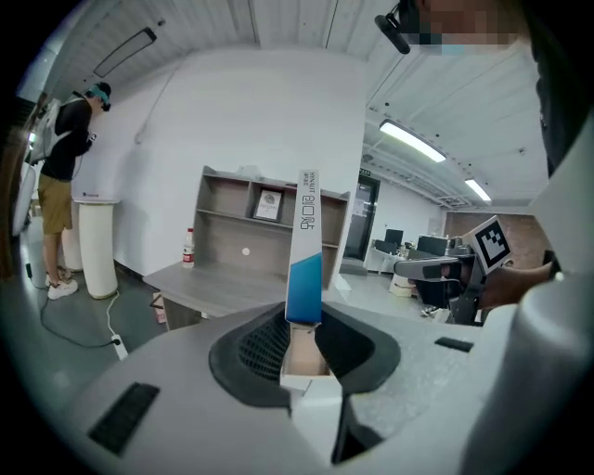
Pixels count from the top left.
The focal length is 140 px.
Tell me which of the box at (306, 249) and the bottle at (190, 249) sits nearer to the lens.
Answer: the box
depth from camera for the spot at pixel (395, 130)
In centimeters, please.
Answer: 124.2 centimeters
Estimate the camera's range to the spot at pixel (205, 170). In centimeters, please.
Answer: 68.5 centimeters
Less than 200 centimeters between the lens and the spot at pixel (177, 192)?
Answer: yes
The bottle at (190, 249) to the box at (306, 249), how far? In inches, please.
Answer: 32.4 inches
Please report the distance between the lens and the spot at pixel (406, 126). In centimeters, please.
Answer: 148.4 centimeters
